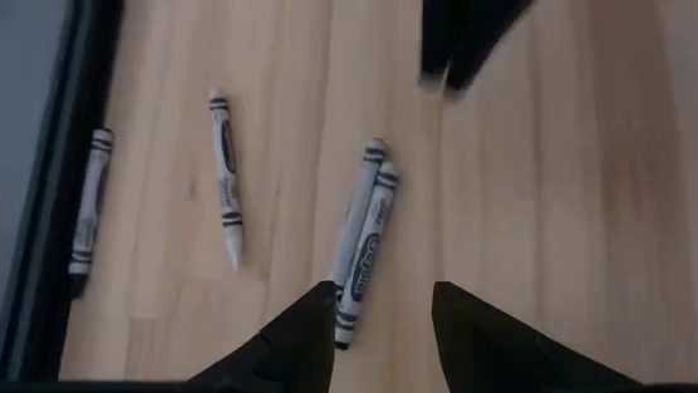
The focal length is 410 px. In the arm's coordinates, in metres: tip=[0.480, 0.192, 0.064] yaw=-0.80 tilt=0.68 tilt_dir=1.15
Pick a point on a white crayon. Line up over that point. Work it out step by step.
White crayon: at (348, 309)
Going straight down, the gripper lands at: (423, 315)
Error right in the image ~ -0.029 m
Error up in the image ~ 0.003 m
Image right, in the arm's axes = (cos(yaw), sin(yaw)) = (cos(-0.80), sin(-0.80)) = (0.697, -0.717)
Image up, in the arm's axes = (-sin(yaw), cos(yaw)) = (0.717, 0.697)
Move = error right * image right + error up * image up = -0.029 * (0.697, -0.717) + 0.003 * (0.717, 0.697) = (-0.018, 0.023) m
New position = tip + move = (0.480, 0.192) + (-0.018, 0.023) = (0.462, 0.215) m
Distance to move = sqrt((-0.018)**2 + 0.023**2) = 0.029 m
Already lined up (within 0.02 m)? 0.029 >= 0.02, so no
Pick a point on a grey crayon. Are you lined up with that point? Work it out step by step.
Grey crayon: at (103, 136)
Going straight down, the gripper lands at: (423, 315)
Error right in the image ~ -0.161 m
Error up in the image ~ 0.095 m
Image right, in the arm's axes = (cos(yaw), sin(yaw)) = (cos(-0.80), sin(-0.80)) = (0.697, -0.717)
Image up, in the arm's axes = (-sin(yaw), cos(yaw)) = (0.717, 0.697)
Move = error right * image right + error up * image up = -0.161 * (0.697, -0.717) + 0.095 * (0.717, 0.697) = (-0.044, 0.182) m
New position = tip + move = (0.480, 0.192) + (-0.044, 0.182) = (0.436, 0.374) m
Distance to move = sqrt((-0.044)**2 + 0.182**2) = 0.187 m
Lined up (within 0.02 m)? 0.187 >= 0.02, so no
